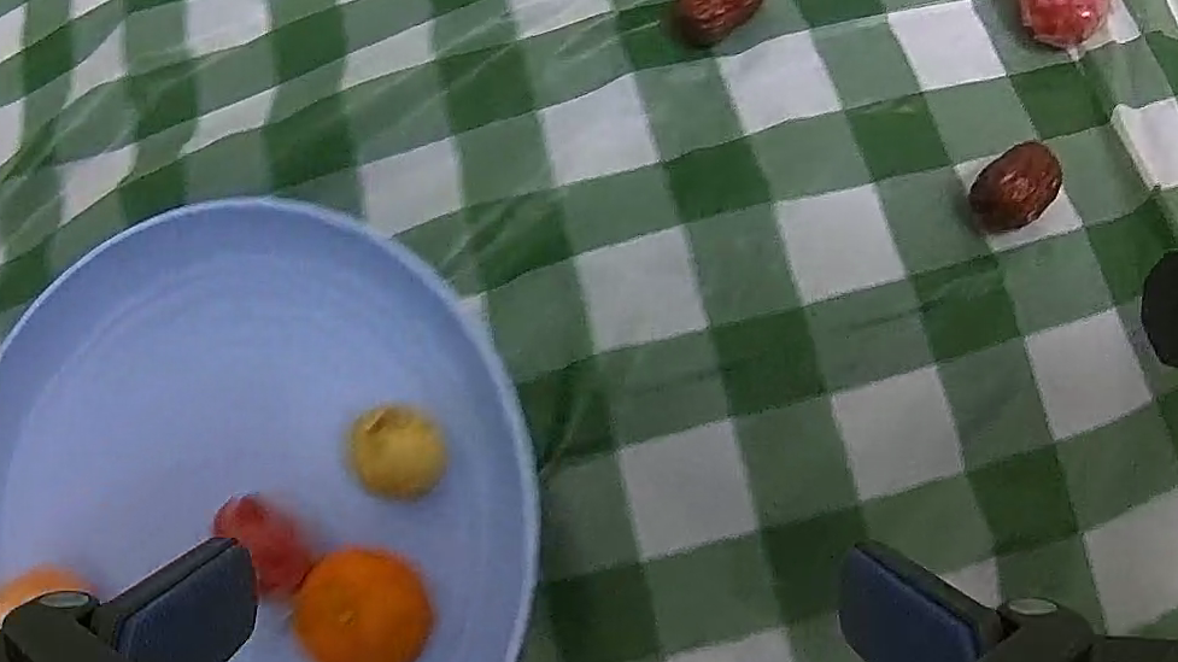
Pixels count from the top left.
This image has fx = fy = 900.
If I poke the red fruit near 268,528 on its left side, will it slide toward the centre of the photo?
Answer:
Yes.
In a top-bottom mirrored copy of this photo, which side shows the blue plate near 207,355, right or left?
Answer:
Left.
